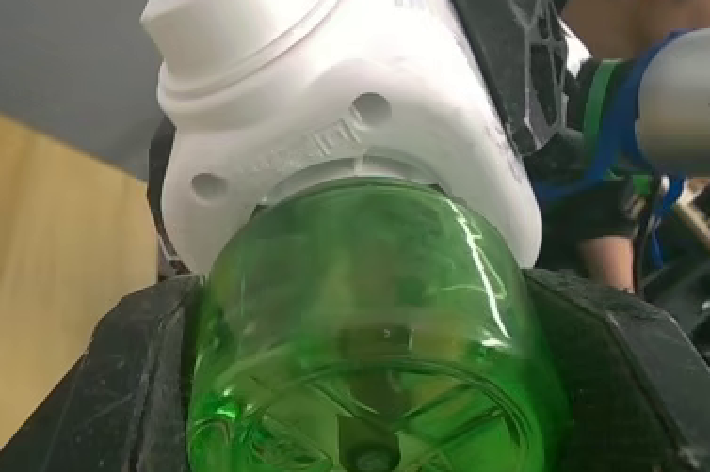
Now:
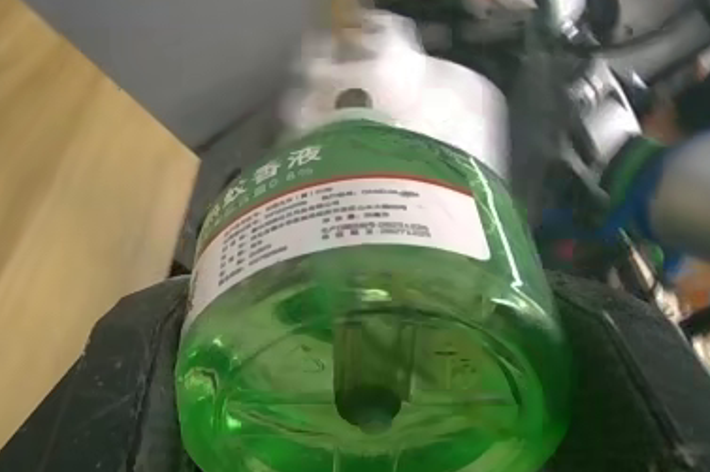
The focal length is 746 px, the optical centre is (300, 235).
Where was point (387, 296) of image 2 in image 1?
moved
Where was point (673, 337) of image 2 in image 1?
on the gripper
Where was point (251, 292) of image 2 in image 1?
moved
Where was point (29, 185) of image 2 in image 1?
out of view
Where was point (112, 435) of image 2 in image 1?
on the gripper
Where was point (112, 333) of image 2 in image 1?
on the gripper
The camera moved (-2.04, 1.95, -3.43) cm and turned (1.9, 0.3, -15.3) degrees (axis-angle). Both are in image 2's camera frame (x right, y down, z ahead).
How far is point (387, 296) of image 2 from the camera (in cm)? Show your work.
Same point in image 1: it moved, so can't triangulate
Depth by eye ≈ 6.9 cm
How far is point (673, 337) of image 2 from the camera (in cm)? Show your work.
Same point in image 1: it moves with the camera, so can't triangulate
Depth by eye ≈ 7.2 cm
